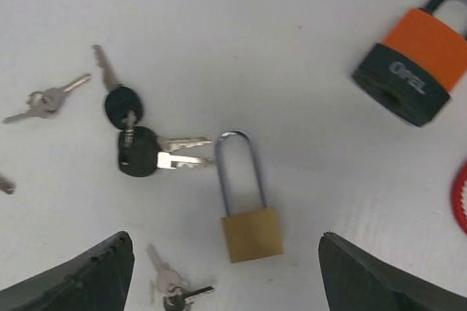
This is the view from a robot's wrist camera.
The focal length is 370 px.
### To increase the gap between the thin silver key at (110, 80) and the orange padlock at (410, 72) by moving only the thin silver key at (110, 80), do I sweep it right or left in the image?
Left.

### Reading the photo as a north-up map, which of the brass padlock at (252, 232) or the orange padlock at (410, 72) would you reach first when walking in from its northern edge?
The orange padlock.

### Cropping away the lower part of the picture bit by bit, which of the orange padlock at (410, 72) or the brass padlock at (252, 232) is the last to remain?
The orange padlock.

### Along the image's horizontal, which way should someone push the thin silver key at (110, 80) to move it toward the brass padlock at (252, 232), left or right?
Right.

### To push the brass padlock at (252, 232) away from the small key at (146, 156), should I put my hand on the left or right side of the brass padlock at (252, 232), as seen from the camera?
Left.

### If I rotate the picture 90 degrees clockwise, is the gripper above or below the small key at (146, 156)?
Below.

